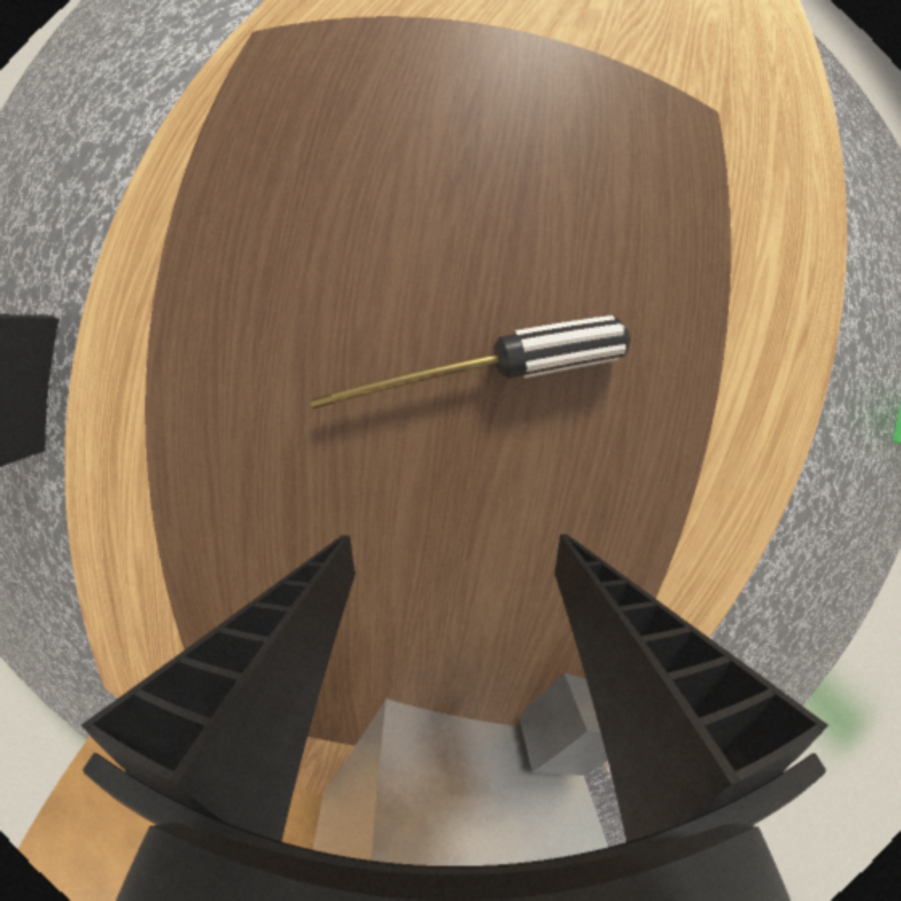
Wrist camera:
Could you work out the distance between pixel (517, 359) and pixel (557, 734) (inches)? 9 inches
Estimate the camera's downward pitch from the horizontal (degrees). 77°
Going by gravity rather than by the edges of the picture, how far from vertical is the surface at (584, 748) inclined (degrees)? 90°
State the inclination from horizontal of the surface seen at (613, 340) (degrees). 7°
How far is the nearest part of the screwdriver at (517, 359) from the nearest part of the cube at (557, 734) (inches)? 8 inches
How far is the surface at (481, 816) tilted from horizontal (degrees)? 90°
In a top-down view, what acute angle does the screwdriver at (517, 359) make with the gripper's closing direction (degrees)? 12°
